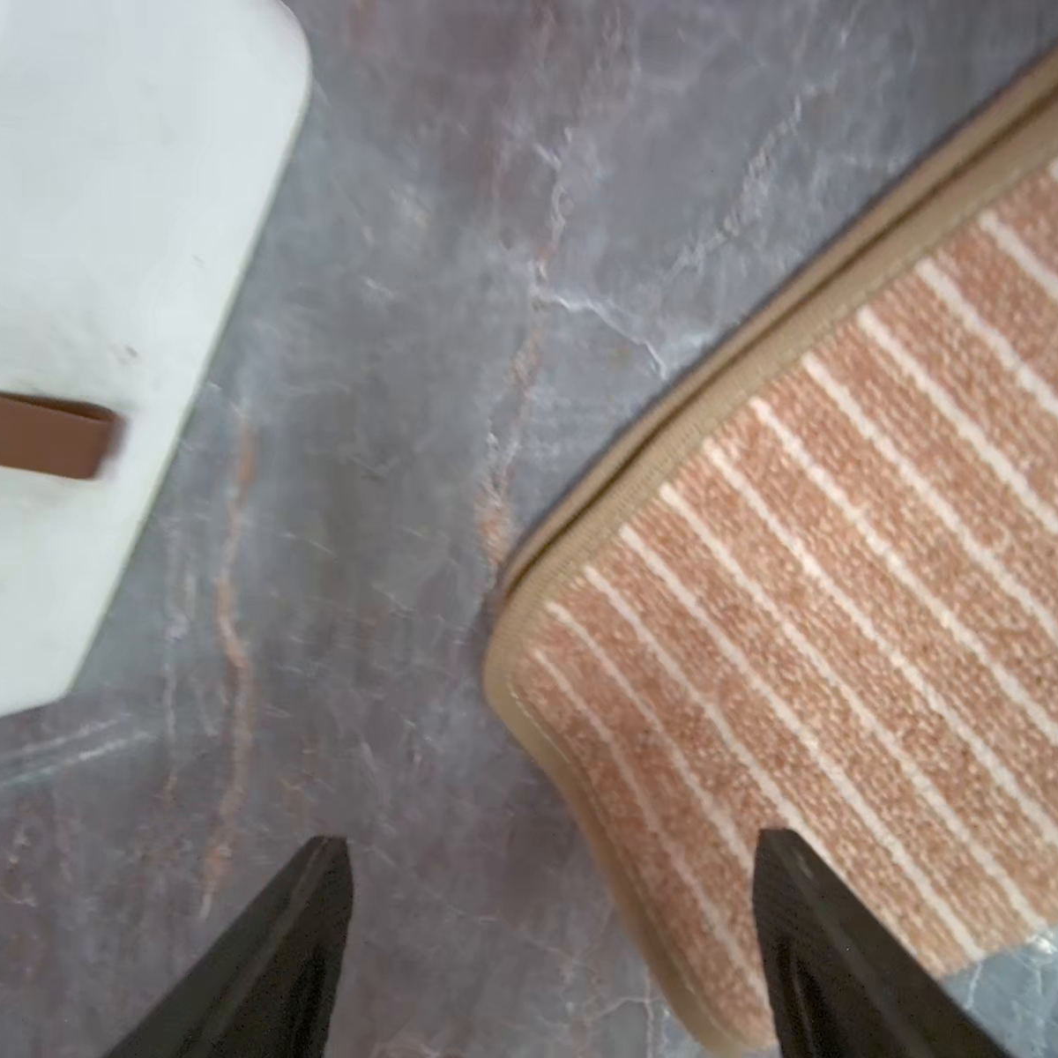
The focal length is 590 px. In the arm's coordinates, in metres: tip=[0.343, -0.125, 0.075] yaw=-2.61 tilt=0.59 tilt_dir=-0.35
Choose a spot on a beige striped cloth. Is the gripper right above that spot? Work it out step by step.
Beige striped cloth: pixel (990, 622)
Spot straight below the gripper: (649, 727)
Error right in the picture ≈ 0.073 m
Error up in the picture ≈ 0.030 m
Picture right, in the arm's axes = (cos(yaw), sin(yaw)) = (cos(-2.61), sin(-2.61)) = (-0.862, -0.507)
Picture up, in the arm's axes = (-sin(yaw), cos(yaw)) = (0.507, -0.862)
Move = error right × picture right + error up × picture up = 0.073 × (-0.862, -0.507) + 0.030 × (0.507, -0.862) = (-0.048, -0.063) m
New position = tip + move = (0.343, -0.125) + (-0.048, -0.063) = (0.295, -0.188) m
Distance to move = √((-0.048)² + (-0.063)²) = 0.079 m
Lined up (within 0.02 m)? 0.079 ≥ 0.02, so no
